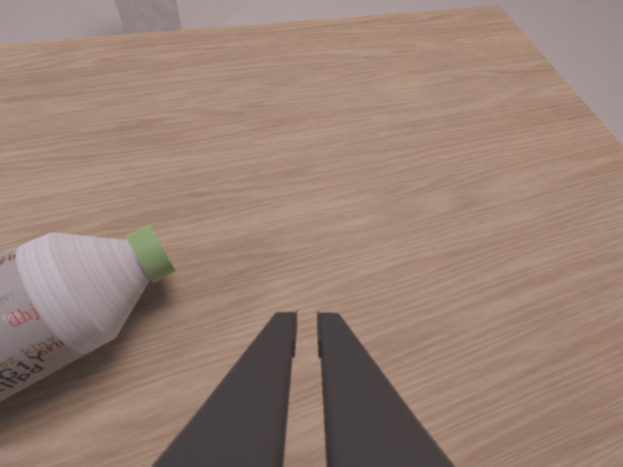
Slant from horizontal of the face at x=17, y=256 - 26 deg
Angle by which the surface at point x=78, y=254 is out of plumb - 55 deg
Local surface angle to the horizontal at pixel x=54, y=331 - 51 deg
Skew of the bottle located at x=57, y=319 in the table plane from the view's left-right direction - 34 deg
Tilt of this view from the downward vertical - 28 deg
